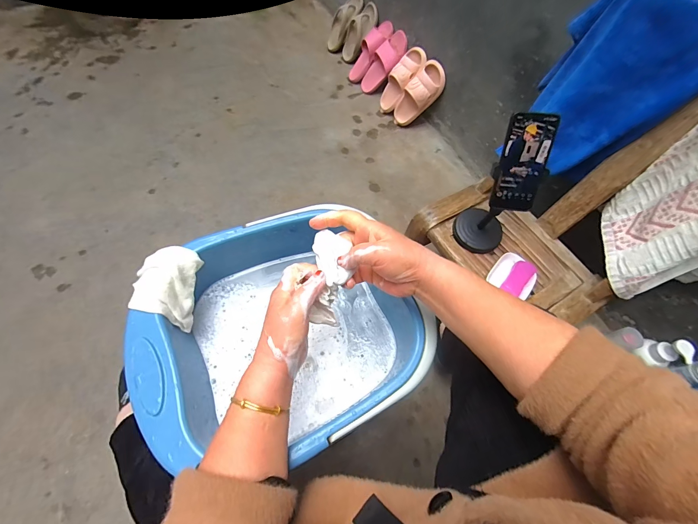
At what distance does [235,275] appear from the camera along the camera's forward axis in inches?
21.49

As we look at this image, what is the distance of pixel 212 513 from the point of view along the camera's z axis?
258 mm

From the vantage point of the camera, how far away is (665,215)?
586mm

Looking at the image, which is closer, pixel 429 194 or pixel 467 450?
pixel 467 450

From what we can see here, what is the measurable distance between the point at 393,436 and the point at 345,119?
1.130 meters

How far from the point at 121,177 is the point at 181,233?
1.084 feet

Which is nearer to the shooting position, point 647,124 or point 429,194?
point 647,124

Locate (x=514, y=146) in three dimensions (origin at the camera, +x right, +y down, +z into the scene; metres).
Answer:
(0.284, -0.197, 0.554)

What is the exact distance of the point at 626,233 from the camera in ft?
2.108

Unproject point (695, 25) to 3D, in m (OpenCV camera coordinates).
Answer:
(0.525, -0.358, 0.491)

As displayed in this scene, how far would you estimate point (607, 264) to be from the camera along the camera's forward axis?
0.653 metres

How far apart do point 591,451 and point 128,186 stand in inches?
51.64

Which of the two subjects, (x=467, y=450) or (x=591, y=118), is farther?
(x=591, y=118)

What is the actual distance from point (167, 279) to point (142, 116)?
1156 millimetres

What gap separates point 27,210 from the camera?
1.043 metres

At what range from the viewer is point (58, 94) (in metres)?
1.285

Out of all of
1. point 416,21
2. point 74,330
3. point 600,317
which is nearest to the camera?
point 74,330

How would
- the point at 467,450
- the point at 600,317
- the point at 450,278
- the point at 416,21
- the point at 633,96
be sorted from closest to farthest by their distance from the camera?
the point at 450,278
the point at 467,450
the point at 633,96
the point at 600,317
the point at 416,21

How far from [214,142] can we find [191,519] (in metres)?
1.221

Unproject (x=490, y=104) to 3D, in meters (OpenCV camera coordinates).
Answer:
(0.442, -0.489, 1.007)

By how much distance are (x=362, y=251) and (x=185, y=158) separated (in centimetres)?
108.0

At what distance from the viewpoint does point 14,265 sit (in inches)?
37.12

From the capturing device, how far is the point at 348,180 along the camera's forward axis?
3.726ft
